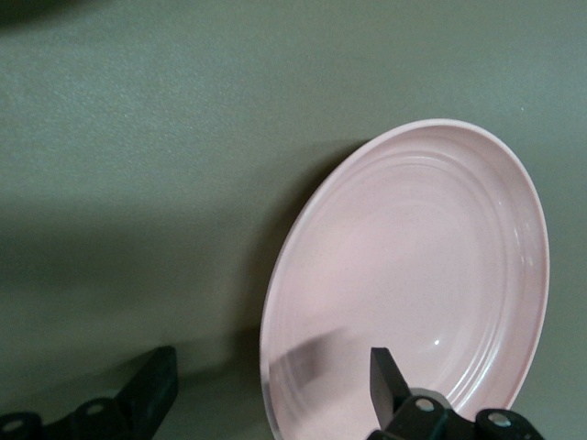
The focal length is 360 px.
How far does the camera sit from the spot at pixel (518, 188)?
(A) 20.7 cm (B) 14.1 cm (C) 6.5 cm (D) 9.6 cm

A

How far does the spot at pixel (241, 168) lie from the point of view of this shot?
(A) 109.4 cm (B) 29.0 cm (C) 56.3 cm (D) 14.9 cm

D

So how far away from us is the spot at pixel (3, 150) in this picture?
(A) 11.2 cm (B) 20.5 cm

A

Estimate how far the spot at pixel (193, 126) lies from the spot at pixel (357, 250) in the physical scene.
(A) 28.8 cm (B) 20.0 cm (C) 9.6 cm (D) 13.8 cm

C

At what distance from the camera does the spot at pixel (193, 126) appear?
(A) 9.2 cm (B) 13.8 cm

B

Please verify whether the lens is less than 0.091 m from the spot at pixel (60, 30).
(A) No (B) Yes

A

